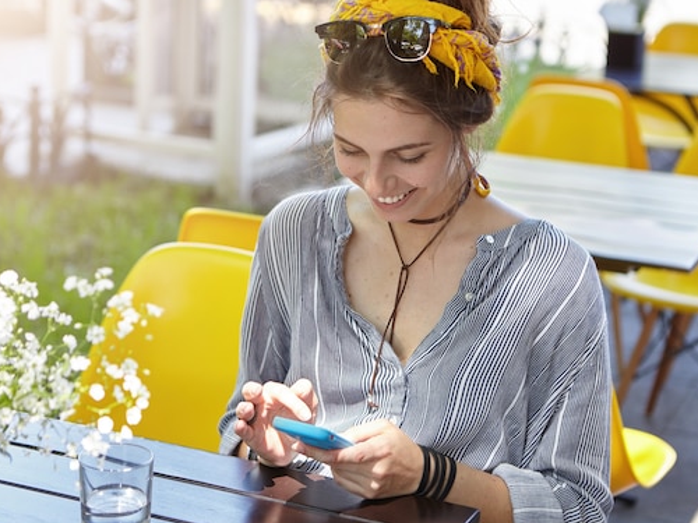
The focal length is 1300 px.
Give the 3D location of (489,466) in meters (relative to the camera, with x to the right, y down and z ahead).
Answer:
(0.21, 0.30, 1.94)

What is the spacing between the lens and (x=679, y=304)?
3.91 meters

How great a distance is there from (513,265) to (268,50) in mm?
4211

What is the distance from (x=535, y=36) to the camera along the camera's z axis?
26.2 ft

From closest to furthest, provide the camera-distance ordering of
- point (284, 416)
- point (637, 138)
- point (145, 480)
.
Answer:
point (145, 480)
point (284, 416)
point (637, 138)

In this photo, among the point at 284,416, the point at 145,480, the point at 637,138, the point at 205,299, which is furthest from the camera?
the point at 637,138

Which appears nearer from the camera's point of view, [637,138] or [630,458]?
[630,458]

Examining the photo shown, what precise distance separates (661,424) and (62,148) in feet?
8.47

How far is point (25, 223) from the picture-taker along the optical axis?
487cm

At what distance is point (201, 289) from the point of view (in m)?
2.41

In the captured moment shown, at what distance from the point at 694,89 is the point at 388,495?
4382 mm

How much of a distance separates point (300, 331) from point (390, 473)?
16.7 inches

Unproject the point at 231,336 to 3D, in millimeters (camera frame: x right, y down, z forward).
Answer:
(-216, 138, 2387)

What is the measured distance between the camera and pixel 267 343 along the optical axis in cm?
212

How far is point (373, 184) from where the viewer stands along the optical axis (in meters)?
1.92

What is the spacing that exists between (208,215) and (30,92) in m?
2.61

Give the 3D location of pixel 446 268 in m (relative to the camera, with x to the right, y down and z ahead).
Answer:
(0.15, 0.01, 2.04)

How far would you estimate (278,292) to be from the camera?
2.12 m

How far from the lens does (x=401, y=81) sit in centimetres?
192

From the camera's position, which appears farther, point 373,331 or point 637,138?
point 637,138

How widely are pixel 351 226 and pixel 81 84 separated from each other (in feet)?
11.5

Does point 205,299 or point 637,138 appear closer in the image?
point 205,299

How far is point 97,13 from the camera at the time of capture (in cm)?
528
